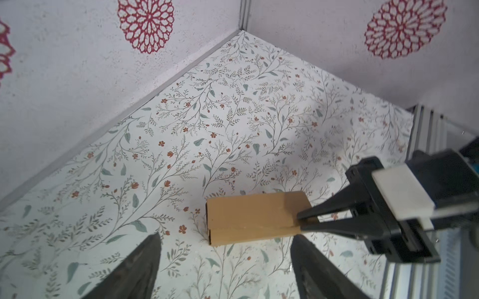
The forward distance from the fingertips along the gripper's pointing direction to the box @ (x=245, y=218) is 99 millimeters.
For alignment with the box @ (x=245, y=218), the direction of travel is right.
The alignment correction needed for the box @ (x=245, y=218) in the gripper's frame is 23 millimeters to the right and 94 millimeters down.
